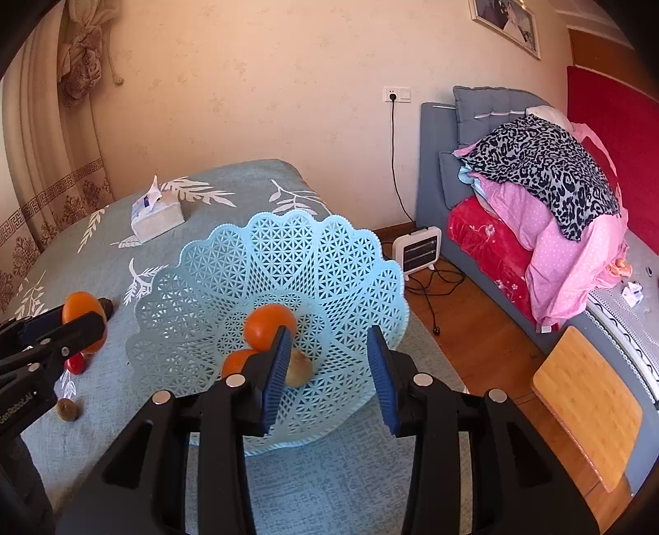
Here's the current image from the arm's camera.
### Relative to the small brownish fruit located at x=299, y=368, how far back does the wooden floor located at x=474, y=329 sit (inches)? Roughly is fine.
34 inches.

### From this vantage point, how far off is the white heater located at x=416, y=249 (inches)? Roughly is fine.
51 inches.

### Which is more close to camera, the surface at x=159, y=93 or the surface at x=507, y=150?
The surface at x=159, y=93.

### Please report the distance between the lens and the surface at x=496, y=199. Report lengths in inches. Roughly is fine.
39 inches.

### How far back from the lens is the surface at x=200, y=291 (inches)? Roughly is fine.
9 inches.

